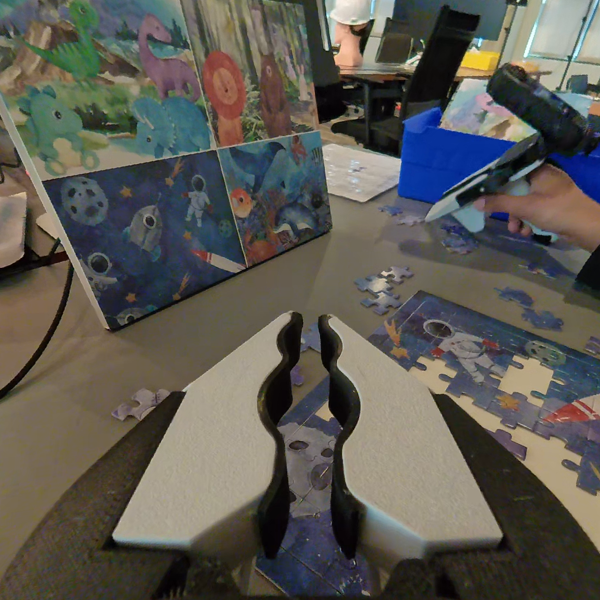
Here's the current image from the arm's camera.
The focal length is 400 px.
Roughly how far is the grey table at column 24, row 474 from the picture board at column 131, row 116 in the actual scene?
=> roughly 25.4 cm
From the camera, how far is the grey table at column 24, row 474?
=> roughly 20.9 cm
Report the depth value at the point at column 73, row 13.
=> roughly 29.2 cm
